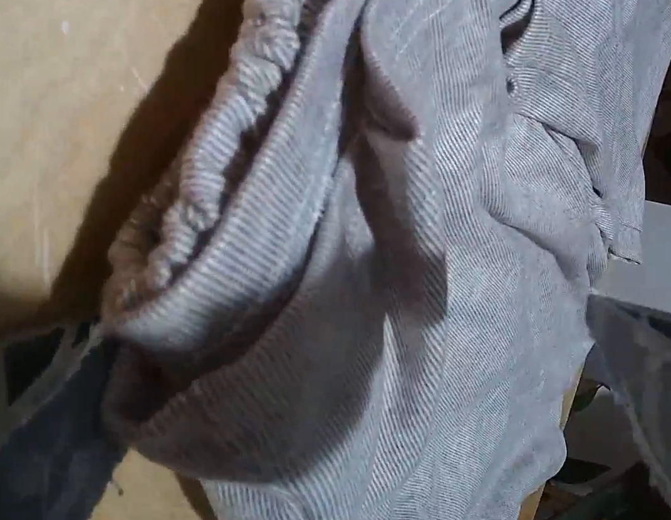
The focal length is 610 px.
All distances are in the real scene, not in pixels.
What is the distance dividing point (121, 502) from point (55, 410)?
0.194ft

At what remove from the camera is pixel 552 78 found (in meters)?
0.23

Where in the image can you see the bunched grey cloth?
[380,302]

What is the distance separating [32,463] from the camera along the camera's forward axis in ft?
0.26

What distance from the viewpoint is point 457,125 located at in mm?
167

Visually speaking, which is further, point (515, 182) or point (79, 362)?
point (515, 182)

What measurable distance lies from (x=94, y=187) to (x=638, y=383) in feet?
0.31

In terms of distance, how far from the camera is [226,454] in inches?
4.51

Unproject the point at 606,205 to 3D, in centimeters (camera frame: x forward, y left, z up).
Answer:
(38.1, -17.5, 3.1)

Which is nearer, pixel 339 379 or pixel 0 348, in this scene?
pixel 0 348

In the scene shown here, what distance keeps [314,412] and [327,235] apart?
0.126 feet

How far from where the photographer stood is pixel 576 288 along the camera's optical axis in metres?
0.41

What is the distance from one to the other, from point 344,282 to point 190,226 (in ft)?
0.15

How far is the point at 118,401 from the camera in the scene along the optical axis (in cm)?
9.7

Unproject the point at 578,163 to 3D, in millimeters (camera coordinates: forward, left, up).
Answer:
(292, -121, 45)

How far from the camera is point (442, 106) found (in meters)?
0.16

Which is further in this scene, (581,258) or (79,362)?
(581,258)

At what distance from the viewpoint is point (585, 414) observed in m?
1.30
